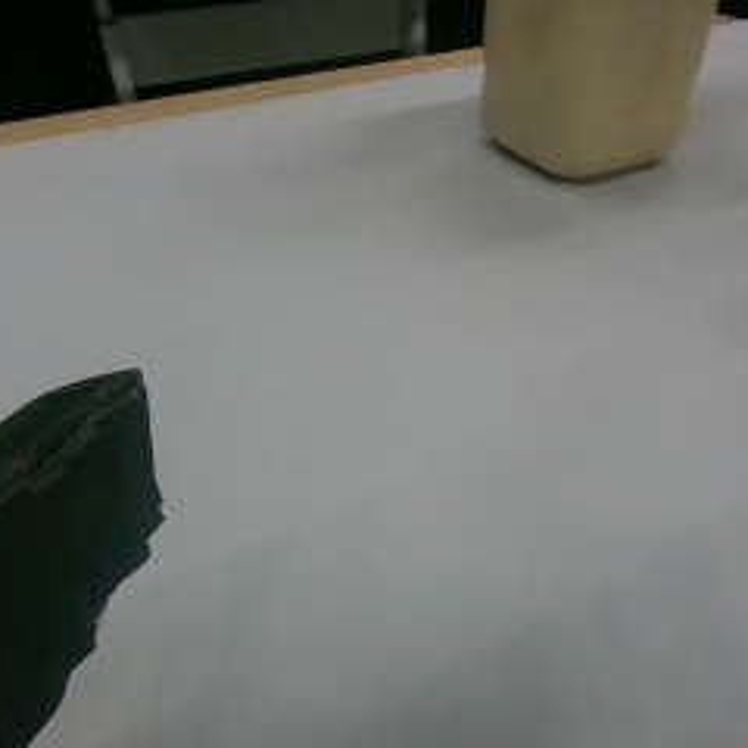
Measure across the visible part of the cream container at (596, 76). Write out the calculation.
Physical size ≈ 9.5 cm
Edges: (484, 90), (690, 90)
Apparent size = 690 − 484 = 206 px
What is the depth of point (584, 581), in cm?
15.8
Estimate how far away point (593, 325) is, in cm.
23.5
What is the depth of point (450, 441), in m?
0.192
